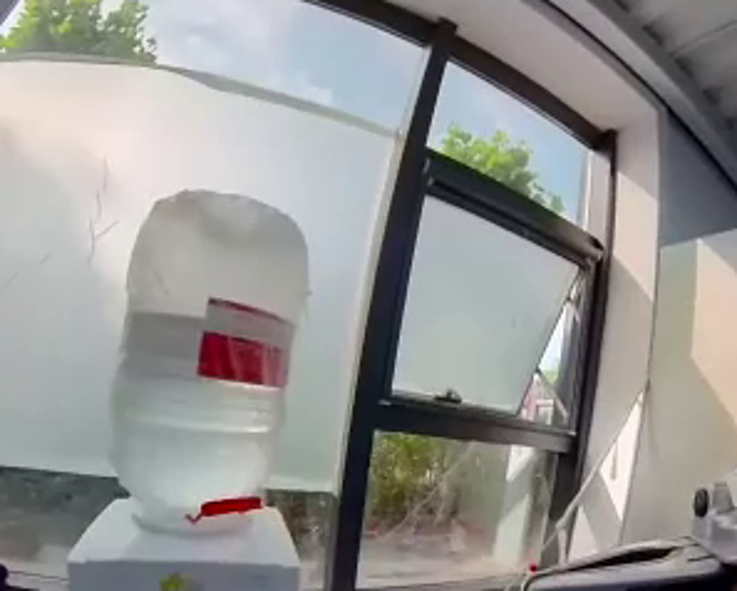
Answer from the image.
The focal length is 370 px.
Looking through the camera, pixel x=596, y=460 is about 120.4 cm away.
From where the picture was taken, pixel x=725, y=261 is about 96.8 cm away.
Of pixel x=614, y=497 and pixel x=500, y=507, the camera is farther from pixel x=500, y=507.
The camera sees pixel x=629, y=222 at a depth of 147.0 cm.
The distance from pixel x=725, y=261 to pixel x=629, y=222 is 53.7 cm.
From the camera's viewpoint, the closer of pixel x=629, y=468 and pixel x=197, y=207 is pixel x=197, y=207.
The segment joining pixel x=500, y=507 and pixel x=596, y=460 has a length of 45.4 cm.
